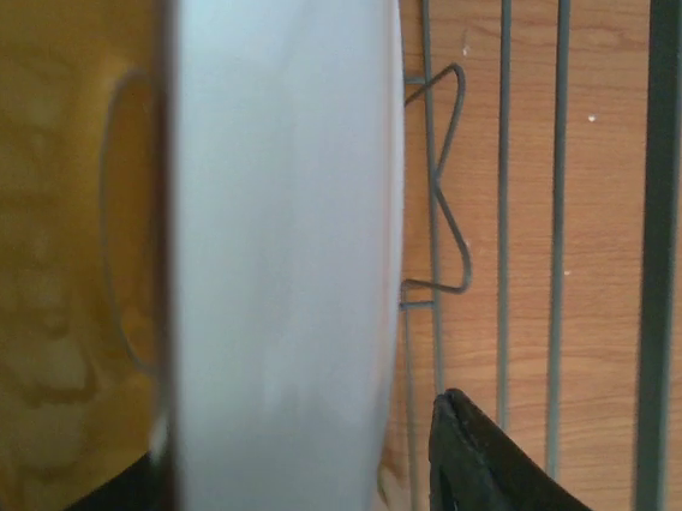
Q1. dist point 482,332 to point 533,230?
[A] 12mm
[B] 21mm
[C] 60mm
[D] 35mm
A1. C

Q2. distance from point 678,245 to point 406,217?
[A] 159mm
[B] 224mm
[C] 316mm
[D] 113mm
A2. A

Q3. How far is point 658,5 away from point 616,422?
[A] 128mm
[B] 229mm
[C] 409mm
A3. B

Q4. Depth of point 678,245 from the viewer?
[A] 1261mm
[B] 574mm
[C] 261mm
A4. C

